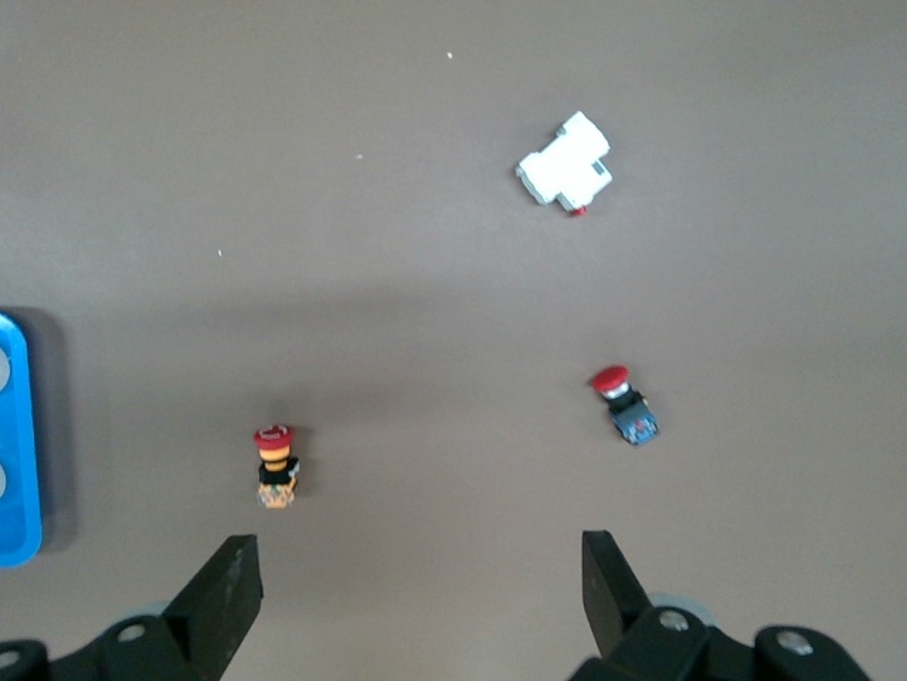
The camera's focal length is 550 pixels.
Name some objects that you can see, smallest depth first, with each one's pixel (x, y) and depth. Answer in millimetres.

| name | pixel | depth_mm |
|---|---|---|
| white plastic toy | [570, 170] | 503 |
| toy figurine | [278, 470] | 550 |
| toy figurine | [629, 413] | 551 |
| blue plastic object | [20, 512] | 574 |

